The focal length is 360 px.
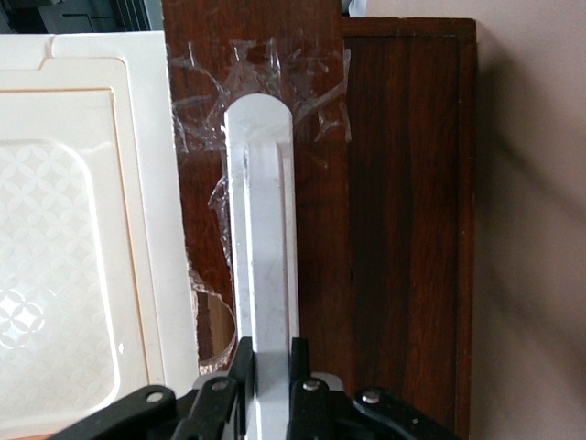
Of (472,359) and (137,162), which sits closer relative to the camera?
(137,162)

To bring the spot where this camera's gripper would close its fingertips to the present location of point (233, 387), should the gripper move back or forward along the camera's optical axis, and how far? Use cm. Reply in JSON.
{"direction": "back", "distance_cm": 5.0}

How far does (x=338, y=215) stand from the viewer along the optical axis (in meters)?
0.17

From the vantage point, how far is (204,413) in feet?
0.31

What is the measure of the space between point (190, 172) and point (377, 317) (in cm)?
17.5

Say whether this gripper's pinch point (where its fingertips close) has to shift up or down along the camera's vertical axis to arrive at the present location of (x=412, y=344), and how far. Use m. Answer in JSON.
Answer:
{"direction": "down", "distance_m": 0.038}

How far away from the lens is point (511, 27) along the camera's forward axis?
21.7cm

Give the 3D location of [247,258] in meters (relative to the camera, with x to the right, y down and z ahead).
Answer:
(-0.019, 0.014, 0.144)

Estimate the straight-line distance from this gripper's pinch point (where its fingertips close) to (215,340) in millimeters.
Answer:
40

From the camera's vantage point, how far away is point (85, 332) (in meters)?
0.26

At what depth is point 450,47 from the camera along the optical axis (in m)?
0.23

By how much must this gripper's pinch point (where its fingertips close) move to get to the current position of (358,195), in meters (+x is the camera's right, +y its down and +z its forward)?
(0.056, -0.073, 0.083)

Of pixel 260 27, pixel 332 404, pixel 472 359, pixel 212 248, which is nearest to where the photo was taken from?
pixel 332 404

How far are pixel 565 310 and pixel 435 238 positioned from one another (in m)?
0.09

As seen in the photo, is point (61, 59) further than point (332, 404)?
Yes

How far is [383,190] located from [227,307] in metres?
0.14

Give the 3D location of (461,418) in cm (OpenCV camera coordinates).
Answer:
(13.5, 15.7, 28.6)

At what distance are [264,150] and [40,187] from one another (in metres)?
0.20

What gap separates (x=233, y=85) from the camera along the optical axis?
149mm

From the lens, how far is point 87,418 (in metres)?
0.10

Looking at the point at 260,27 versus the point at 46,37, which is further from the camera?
the point at 46,37

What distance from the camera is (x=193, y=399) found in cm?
11.2

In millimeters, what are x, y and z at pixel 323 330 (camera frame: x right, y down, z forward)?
(14, 52, 176)

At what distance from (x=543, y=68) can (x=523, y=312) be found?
0.15 m

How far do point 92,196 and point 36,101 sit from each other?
0.230ft

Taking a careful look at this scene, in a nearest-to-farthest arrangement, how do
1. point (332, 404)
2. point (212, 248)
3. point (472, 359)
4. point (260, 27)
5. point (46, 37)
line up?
point (332, 404), point (260, 27), point (212, 248), point (46, 37), point (472, 359)

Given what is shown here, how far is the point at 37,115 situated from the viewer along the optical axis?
0.23 meters
